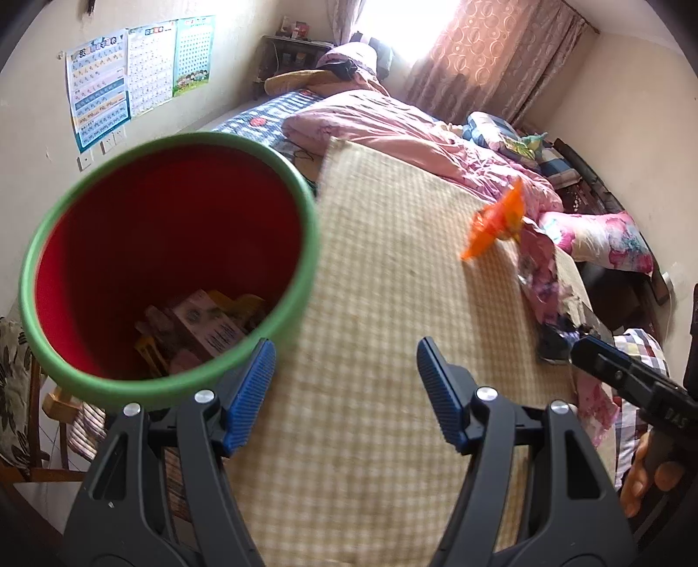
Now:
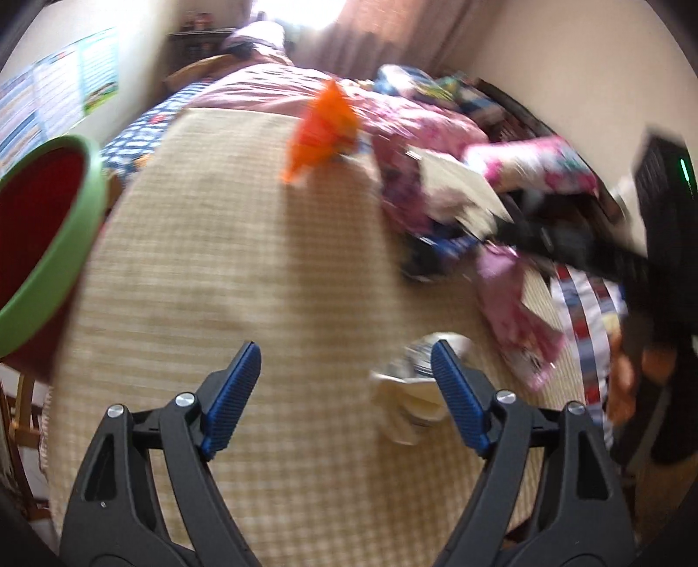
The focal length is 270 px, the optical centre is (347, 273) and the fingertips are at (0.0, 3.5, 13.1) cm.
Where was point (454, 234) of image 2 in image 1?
[566, 324]
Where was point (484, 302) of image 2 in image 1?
[577, 381]
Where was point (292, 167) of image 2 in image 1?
[470, 247]
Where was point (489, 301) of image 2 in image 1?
[581, 381]
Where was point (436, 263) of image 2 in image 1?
[561, 351]
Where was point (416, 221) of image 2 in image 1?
[550, 314]
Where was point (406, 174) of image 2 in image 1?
[545, 271]
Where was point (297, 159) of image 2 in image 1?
[474, 242]
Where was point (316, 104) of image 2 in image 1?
[507, 200]
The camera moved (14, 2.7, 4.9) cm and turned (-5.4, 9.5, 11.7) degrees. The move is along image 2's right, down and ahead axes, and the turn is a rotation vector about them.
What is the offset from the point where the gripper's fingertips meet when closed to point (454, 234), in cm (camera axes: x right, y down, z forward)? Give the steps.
Match in image 1: (566, 324)
Lens distortion: too large to triangulate
Depth ~ 26.8 cm
Right of the camera ~ 11.3 cm
Down from the camera ~ -4.1 cm
Offset = (right, down, depth) - fingertips = (11.3, -4.1, 26.8) - (0.0, 3.5, 13.1) = (11.3, -7.6, 13.7) cm
Between the fingers? no
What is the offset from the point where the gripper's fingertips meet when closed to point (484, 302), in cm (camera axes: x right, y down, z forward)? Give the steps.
Match in image 1: (577, 381)
Lens distortion: too large to triangulate
Depth ~ 23.2 cm
Right of the camera ~ 13.1 cm
Down from the camera ~ 2.8 cm
Offset = (right, down, depth) - fingertips = (13.1, 2.8, 23.2) - (0.0, 3.5, 13.1) = (13.1, -0.7, 10.1) cm
Between the fingers? no
